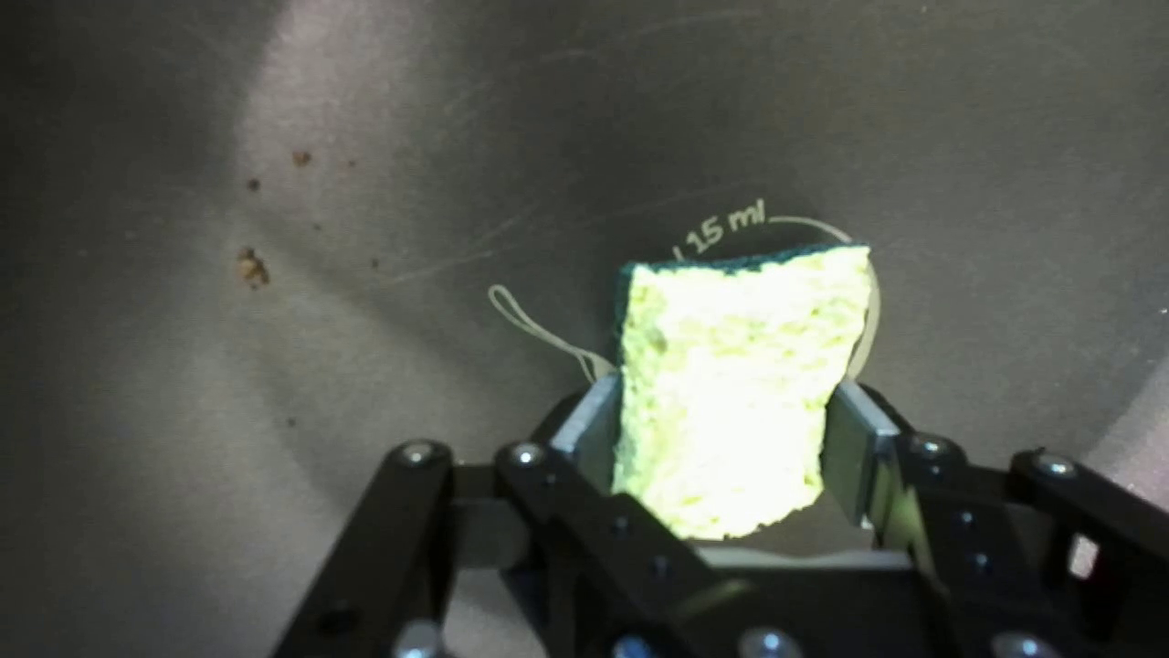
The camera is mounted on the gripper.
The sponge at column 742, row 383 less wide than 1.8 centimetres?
no
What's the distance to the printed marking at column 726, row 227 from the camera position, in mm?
Roughly 147 millimetres from the viewpoint.
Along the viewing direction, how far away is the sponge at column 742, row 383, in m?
0.14 metres from the camera.
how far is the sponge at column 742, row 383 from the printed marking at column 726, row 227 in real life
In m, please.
0.03 metres or so.
